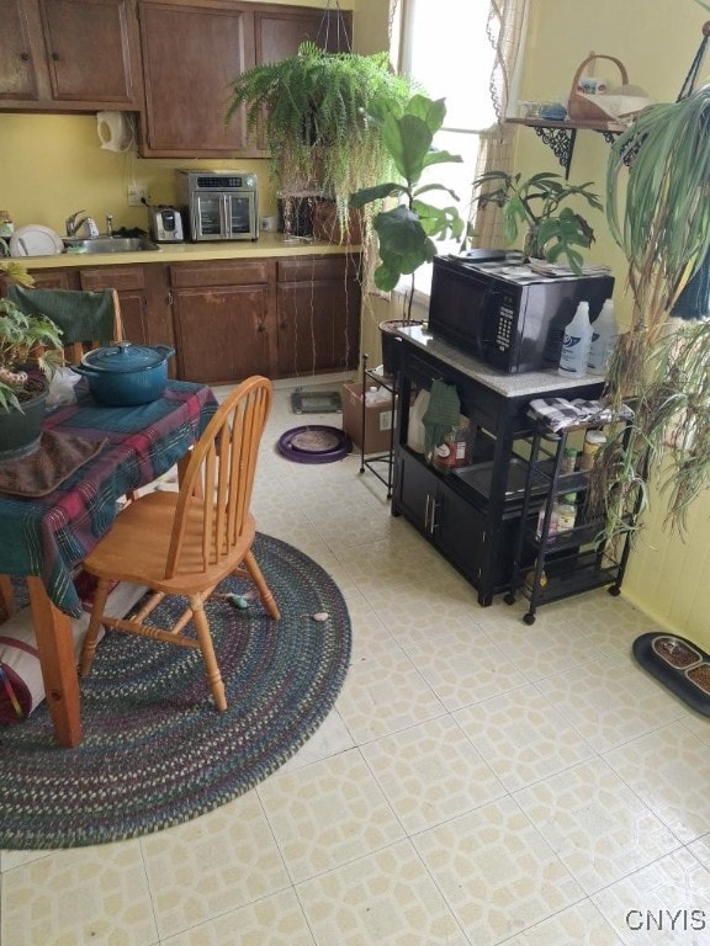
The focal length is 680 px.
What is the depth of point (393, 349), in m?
2.895
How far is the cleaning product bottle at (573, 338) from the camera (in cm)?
213.5
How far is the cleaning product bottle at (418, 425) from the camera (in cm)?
275.5
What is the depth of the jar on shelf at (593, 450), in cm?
218.2
